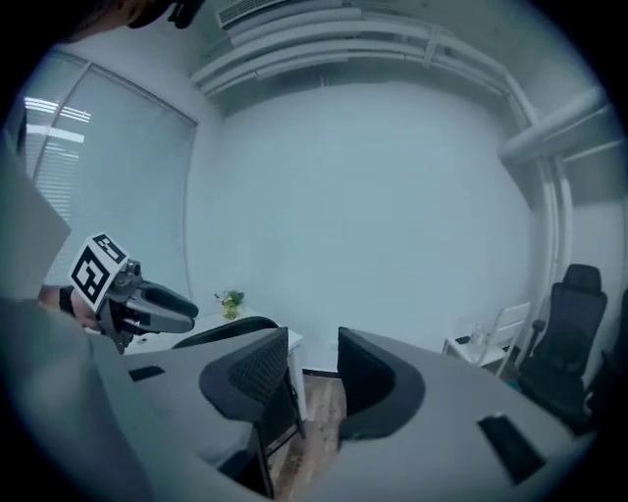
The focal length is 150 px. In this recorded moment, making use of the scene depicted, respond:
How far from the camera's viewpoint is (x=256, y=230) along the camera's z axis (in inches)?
45.23

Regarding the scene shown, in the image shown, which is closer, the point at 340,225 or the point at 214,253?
the point at 340,225

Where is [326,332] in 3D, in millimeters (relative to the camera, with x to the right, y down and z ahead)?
(91, 627, 1108)

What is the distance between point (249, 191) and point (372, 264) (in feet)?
3.716

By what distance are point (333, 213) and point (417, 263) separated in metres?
0.704

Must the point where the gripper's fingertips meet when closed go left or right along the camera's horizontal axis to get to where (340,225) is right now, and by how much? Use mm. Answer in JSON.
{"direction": "right", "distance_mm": 189}

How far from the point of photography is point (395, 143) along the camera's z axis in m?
0.871

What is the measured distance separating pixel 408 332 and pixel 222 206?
1.932m

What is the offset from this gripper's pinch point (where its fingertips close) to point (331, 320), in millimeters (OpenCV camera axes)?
(133, 454, 985)

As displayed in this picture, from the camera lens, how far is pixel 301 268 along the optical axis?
110.2cm

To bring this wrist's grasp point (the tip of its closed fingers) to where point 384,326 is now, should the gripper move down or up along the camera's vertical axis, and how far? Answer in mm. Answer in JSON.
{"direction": "down", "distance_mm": 494}

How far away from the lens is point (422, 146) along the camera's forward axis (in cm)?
83.0

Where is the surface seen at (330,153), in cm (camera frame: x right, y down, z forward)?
(11.4, -76.1, 97.8)

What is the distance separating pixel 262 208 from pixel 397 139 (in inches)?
46.73

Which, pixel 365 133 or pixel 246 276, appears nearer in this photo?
pixel 365 133

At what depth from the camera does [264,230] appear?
1.135 m

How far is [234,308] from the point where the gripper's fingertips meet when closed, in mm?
914

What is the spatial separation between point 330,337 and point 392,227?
3.175 feet

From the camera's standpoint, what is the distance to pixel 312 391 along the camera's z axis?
987 mm

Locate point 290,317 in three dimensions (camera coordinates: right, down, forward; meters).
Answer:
(-0.197, 0.511, 1.155)

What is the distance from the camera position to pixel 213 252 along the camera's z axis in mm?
1164

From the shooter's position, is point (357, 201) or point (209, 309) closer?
point (357, 201)

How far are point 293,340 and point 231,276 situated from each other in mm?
914

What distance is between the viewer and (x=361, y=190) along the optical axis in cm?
96.5

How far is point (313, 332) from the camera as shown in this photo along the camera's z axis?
3.703 ft
